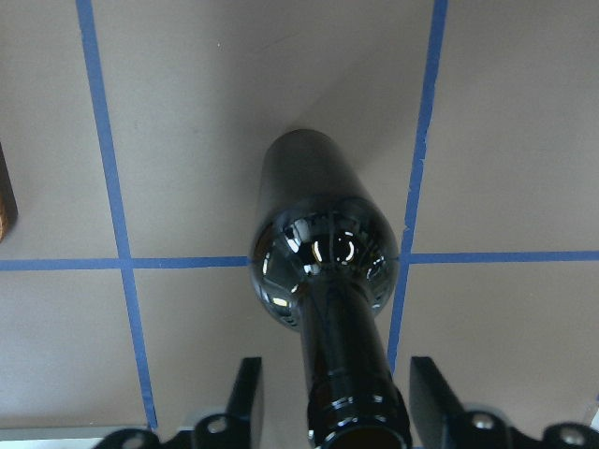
Work out how far the spot at (501, 178) is from the camera's viewpoint. (Unit: cm)
Around 36.0 cm.
Which is nearer in depth, the spot at (97, 216) or the spot at (329, 289)?
The spot at (329, 289) is nearer.
Estimate the true distance between the spot at (534, 20) and the spot at (356, 117). (Unit: cm)
Close to 14.4 cm.
Find the depth of the spot at (534, 20). (Unit: cm)
I'd estimate 31.1 cm.
